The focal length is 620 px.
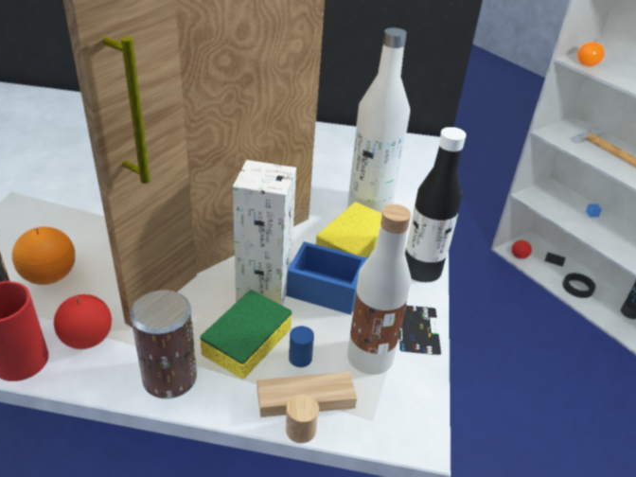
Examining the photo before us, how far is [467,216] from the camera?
2.529m

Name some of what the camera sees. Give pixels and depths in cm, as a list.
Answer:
- block (313, 386): 73.4 cm
- sponge (246, 333): 77.1 cm
- bottle (435, 211): 83.7 cm
- box (263, 228): 76.7 cm

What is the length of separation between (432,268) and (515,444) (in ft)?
3.431

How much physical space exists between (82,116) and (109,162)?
65.0cm

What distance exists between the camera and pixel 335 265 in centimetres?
89.4

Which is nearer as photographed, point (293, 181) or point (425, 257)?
point (293, 181)

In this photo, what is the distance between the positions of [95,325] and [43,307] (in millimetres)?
131

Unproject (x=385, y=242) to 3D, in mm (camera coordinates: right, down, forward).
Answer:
(72, 5, 667)

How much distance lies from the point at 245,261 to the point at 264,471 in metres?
0.984

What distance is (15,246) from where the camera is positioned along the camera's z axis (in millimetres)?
823

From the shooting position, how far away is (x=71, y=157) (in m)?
1.114

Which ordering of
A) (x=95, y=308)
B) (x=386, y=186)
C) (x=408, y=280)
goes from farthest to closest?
1. (x=386, y=186)
2. (x=95, y=308)
3. (x=408, y=280)

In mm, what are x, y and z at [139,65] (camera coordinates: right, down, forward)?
(-185, -179, 636)

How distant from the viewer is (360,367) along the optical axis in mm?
778

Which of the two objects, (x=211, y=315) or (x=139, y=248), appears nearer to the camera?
(x=139, y=248)

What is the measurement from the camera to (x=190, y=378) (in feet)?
2.387

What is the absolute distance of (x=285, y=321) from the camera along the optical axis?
2.628 feet

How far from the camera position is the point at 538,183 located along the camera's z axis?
2275mm
